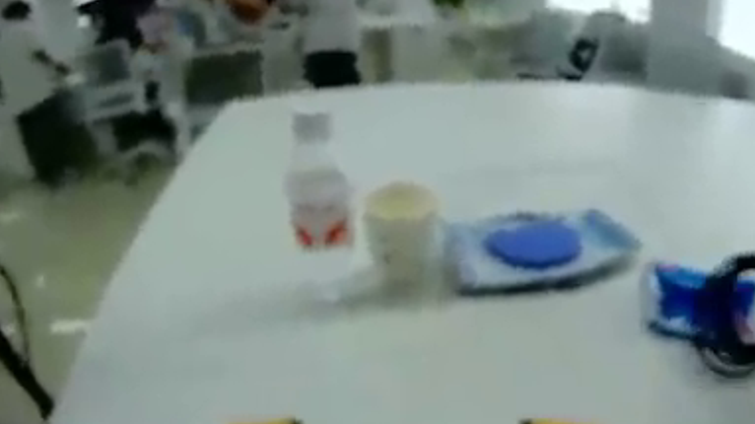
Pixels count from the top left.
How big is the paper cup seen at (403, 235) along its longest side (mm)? Approx. 95mm
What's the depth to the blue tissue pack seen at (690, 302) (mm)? Approx. 336mm
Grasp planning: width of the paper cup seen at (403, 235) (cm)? Approx. 6.3cm
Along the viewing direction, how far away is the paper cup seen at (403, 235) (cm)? Approx. 35.8cm
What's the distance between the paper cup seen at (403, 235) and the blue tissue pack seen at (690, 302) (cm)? Approx. 28.5cm
